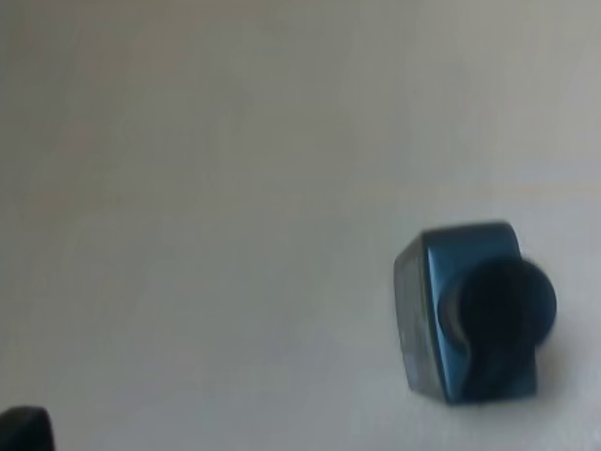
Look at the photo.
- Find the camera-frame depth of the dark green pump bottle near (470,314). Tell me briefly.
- Roughly 25.4 cm from the viewpoint.
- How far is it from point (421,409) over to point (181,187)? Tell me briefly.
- Estimated: 15.6 cm.
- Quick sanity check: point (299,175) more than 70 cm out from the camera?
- no
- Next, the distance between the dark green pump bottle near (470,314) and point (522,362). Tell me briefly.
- approx 4.5 cm
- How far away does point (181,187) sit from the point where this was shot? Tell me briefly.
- Maybe 39.9 cm.
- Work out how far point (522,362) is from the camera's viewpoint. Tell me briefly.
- Approximately 28.5 cm.
